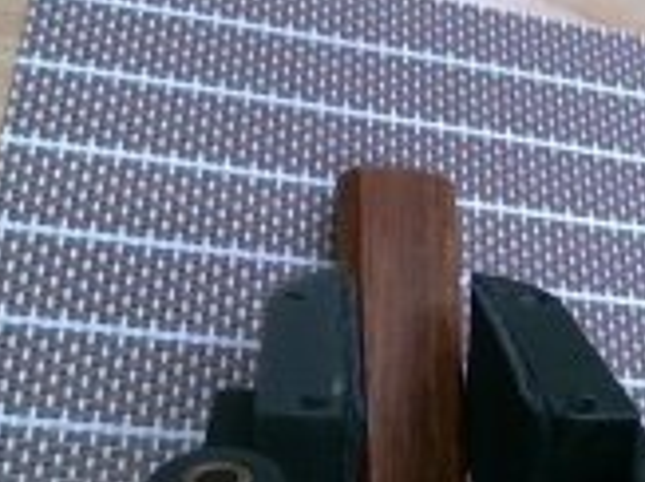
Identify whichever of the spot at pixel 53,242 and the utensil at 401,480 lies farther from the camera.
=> the spot at pixel 53,242
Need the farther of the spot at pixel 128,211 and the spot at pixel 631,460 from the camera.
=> the spot at pixel 128,211
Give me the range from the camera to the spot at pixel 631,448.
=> 7.3 cm
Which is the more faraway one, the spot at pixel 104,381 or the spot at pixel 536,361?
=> the spot at pixel 104,381
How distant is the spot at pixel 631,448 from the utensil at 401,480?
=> 2.4 cm
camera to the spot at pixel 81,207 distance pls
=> 11.8 cm
